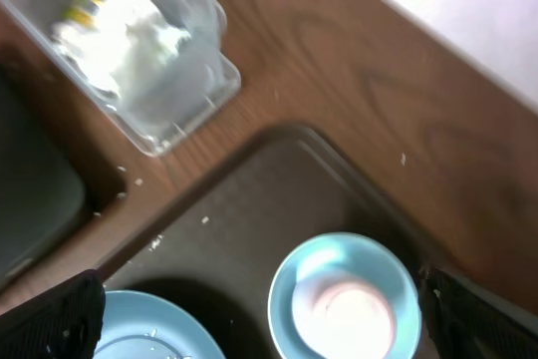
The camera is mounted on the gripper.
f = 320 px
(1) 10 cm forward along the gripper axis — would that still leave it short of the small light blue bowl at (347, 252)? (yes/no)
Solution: yes
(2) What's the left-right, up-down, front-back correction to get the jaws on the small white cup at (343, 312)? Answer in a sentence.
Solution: The small white cup at (343, 312) is 5.7 cm right, 10.0 cm down and 8.8 cm forward.
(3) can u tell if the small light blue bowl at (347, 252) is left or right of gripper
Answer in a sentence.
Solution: For the small light blue bowl at (347, 252), it's right.
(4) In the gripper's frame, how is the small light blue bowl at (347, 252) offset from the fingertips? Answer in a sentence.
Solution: The TCP reaches the small light blue bowl at (347, 252) after a tool-frame translation of 7.5 cm right, 9.9 cm down and 15.0 cm forward.
